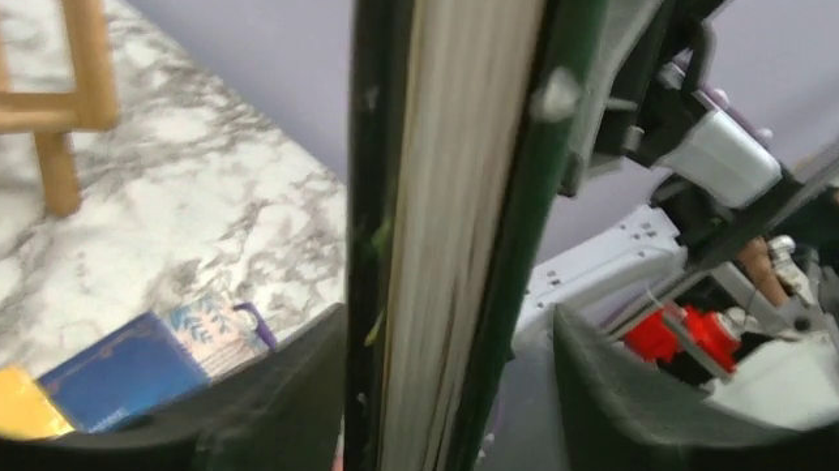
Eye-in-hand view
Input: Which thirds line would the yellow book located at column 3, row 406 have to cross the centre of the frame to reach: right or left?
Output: Right.
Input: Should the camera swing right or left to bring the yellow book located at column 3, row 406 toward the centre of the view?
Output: Left.
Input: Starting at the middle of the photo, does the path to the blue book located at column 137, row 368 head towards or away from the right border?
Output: Away from.
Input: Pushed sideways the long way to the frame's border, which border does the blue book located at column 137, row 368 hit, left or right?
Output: Right.
